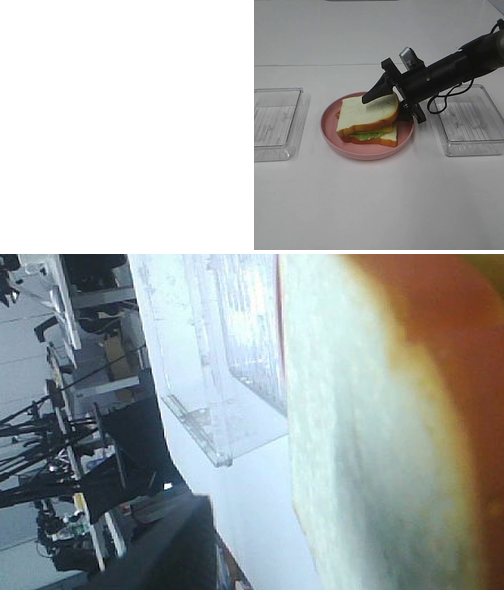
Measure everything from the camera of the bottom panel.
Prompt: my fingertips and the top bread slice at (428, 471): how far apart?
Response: 0.057 m from the fingertips.

